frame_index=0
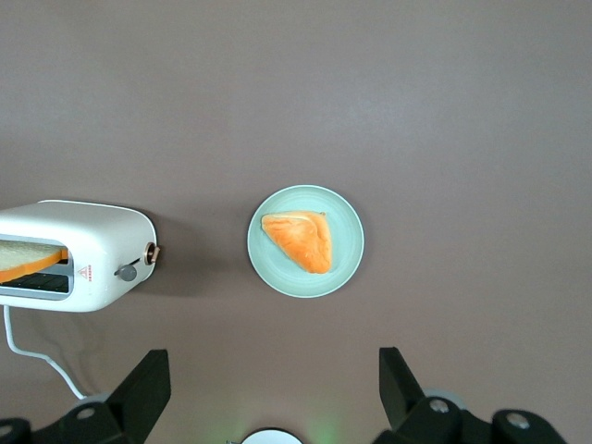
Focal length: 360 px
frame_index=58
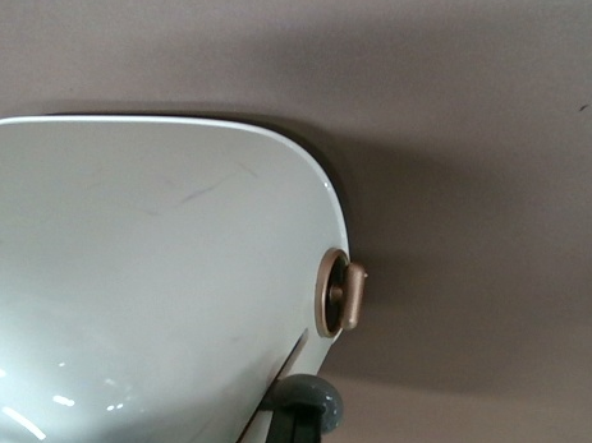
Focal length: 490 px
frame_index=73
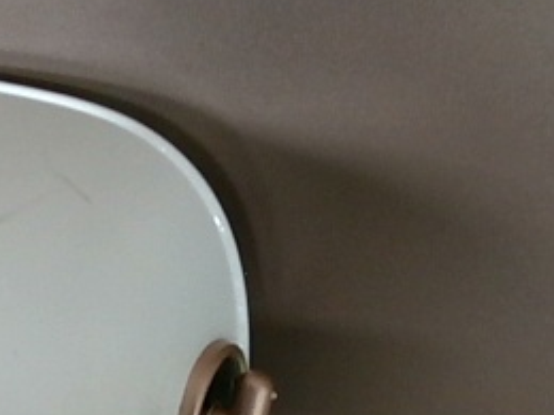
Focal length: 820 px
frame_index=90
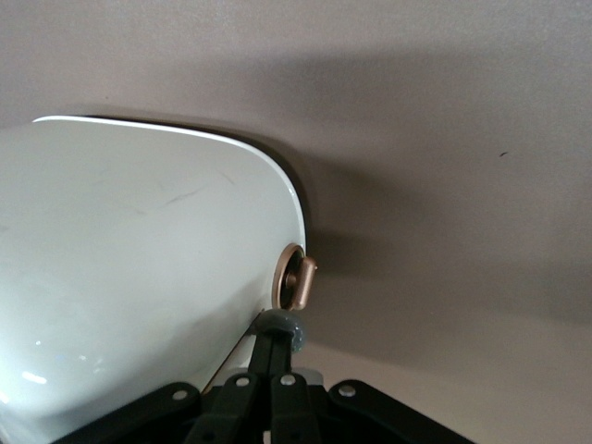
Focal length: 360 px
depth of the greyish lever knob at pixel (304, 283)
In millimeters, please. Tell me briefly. Approximately 195 millimetres.
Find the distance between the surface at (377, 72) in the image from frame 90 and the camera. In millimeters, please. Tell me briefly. 173 millimetres.
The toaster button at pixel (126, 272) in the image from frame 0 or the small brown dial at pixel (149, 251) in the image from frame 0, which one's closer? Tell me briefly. That's the toaster button.
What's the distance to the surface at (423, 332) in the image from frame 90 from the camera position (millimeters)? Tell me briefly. Estimated at 233 millimetres.
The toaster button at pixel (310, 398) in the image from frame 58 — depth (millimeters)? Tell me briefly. Roughly 148 millimetres from the viewpoint.
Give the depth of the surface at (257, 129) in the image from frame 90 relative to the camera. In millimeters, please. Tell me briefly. It's about 211 millimetres away.
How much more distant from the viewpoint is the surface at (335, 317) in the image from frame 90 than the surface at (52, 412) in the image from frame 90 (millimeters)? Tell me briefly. I'd say 160 millimetres.
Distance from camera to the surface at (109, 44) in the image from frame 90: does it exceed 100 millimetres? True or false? True
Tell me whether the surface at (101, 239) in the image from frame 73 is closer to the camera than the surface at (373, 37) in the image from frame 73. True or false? True
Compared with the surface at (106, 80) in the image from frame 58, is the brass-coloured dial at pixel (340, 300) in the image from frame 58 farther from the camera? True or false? False
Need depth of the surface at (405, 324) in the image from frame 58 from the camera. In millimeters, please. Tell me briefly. Estimated at 261 millimetres.
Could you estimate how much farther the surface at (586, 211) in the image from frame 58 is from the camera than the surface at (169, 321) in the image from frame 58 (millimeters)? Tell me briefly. Roughly 70 millimetres farther from the camera.
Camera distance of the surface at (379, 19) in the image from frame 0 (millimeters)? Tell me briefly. 564 millimetres, roughly.
